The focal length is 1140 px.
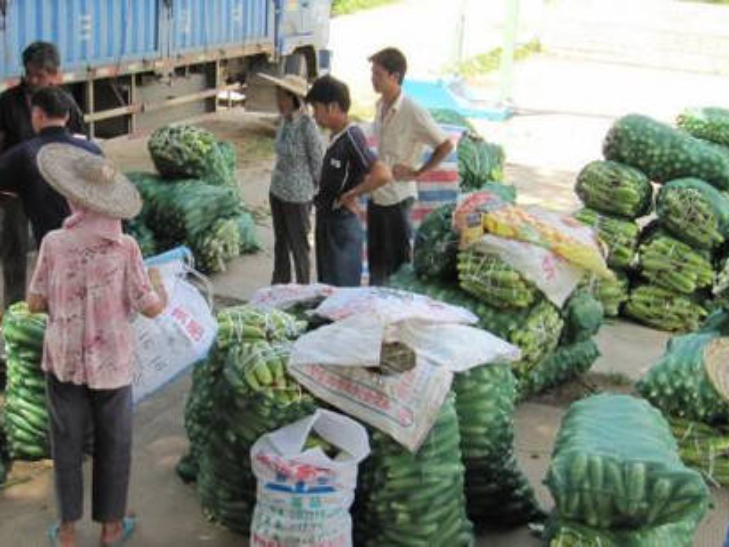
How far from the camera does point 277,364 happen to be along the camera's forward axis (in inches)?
163

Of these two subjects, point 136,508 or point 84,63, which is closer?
point 136,508

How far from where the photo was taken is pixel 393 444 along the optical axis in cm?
400

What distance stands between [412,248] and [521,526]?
2.23 metres

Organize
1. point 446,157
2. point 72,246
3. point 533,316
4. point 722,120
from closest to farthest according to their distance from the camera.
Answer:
1. point 72,246
2. point 533,316
3. point 446,157
4. point 722,120

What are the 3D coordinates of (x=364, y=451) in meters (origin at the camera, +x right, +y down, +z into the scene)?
(0.00, 0.62, 3.94)

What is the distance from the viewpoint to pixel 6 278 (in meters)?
6.63

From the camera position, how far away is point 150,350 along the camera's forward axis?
15.1ft

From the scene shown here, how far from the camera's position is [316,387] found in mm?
4084

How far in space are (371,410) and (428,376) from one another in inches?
9.6

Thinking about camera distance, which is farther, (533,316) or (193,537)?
(533,316)

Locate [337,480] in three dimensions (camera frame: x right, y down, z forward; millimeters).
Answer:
(-91, 703, 3878)

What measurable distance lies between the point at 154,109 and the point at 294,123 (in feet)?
16.2

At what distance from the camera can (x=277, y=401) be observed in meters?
4.05

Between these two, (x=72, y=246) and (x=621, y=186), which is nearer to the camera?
(x=72, y=246)

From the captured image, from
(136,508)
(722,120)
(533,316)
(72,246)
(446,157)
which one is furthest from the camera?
(722,120)

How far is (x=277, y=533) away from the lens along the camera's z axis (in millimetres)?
3908

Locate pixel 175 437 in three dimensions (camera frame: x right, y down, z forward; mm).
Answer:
(-902, 783, 5456)

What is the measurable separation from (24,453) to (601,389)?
10.7 ft

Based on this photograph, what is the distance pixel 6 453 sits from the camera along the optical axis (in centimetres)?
498

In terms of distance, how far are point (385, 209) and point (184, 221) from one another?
5.63 feet

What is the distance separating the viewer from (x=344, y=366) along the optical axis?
4.07 metres

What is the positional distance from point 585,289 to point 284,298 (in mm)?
2106
